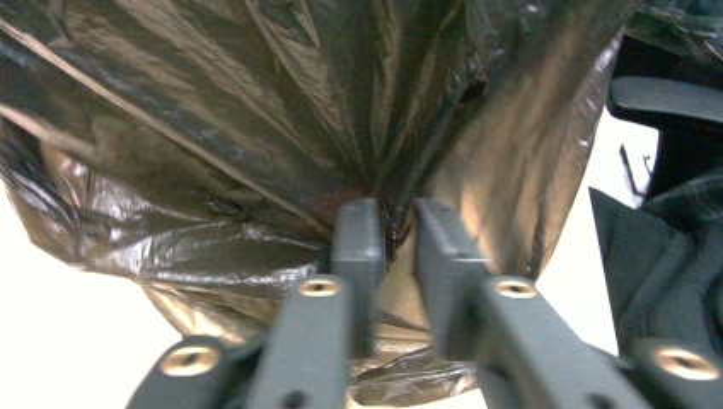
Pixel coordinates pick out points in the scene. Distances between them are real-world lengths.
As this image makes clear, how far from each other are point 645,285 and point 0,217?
0.572 meters

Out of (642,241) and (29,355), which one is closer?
(29,355)

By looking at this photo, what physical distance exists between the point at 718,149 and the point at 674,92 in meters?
0.083

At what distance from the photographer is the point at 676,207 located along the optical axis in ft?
1.477

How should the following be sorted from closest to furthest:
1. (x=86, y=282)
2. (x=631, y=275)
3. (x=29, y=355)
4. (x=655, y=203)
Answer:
1. (x=29, y=355)
2. (x=86, y=282)
3. (x=631, y=275)
4. (x=655, y=203)

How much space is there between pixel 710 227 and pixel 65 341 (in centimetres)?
60.1

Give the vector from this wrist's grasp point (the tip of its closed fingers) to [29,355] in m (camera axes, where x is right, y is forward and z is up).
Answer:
(-0.189, 0.085, -0.074)

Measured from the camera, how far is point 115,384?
0.634 feet

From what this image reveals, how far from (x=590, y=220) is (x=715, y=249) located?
238 mm

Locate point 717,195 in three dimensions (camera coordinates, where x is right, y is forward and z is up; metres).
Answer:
(0.408, 0.422, 0.011)

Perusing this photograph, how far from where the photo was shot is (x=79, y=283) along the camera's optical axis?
0.228 metres

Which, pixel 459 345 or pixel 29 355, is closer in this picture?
pixel 459 345

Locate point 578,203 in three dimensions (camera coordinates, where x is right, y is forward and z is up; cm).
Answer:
(17.2, 29.1, 0.1)

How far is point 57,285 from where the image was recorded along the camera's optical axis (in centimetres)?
22.7

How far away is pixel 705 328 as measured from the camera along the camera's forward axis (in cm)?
35.0

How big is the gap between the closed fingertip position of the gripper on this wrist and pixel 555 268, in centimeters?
18.6

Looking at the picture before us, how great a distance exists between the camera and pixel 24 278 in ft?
0.751

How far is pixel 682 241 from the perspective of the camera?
0.415 metres

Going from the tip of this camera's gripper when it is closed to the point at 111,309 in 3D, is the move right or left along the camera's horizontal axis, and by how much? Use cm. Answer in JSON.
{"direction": "left", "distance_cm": 15.8}

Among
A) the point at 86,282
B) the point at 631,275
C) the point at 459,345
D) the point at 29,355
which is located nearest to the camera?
the point at 459,345

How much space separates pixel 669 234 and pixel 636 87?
183mm

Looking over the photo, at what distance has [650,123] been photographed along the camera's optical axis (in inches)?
17.21

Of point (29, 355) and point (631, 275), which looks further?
point (631, 275)

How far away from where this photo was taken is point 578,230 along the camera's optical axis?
0.273 metres

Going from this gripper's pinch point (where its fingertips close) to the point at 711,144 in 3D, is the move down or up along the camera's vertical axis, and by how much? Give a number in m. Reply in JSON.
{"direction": "up", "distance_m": 0.080}

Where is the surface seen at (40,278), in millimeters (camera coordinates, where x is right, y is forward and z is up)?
(-201, 229, -46)

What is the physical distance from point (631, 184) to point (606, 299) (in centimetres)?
136.2
